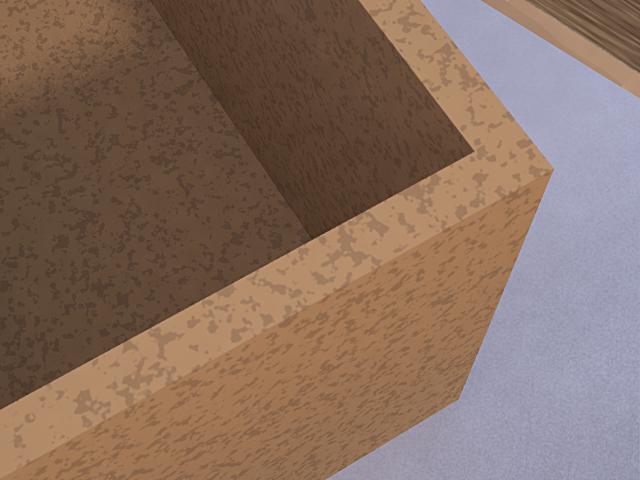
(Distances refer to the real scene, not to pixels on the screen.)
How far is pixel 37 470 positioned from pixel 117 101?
0.577 ft

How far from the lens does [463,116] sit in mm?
199

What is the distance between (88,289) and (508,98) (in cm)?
13.1

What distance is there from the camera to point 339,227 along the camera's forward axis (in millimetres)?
190

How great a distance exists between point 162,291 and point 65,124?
0.058 m

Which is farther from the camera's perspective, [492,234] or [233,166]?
[233,166]

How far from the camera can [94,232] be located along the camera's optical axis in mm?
318

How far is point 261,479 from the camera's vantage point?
0.257 meters

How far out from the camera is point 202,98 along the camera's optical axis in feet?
1.106

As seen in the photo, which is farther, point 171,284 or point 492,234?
point 171,284

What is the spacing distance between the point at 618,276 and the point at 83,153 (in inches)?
5.87

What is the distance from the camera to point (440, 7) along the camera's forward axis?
14.04 inches

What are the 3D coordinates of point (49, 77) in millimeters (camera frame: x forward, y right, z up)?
(339, -77, 46)

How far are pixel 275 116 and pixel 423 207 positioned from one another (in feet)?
0.351

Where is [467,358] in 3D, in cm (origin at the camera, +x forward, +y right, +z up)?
(27.2, 3.4, -2.7)

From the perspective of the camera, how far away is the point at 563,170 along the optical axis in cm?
33.3

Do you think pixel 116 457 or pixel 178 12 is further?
pixel 178 12

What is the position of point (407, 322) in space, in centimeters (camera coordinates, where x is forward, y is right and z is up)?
(22.1, 1.6, -1.5)

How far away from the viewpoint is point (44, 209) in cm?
32.0

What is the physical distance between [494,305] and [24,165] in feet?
0.478

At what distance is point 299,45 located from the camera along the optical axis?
25.0 cm
